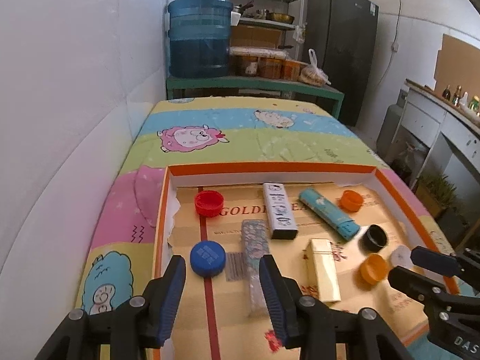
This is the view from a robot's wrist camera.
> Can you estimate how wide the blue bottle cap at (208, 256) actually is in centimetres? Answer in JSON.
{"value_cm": 2.9}
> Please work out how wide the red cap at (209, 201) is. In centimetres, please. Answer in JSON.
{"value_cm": 3.0}
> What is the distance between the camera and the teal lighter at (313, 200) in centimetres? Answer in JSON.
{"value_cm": 22.7}
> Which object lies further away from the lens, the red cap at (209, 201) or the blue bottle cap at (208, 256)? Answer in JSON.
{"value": "red cap"}
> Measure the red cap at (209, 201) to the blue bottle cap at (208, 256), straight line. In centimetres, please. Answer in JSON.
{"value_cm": 7.5}
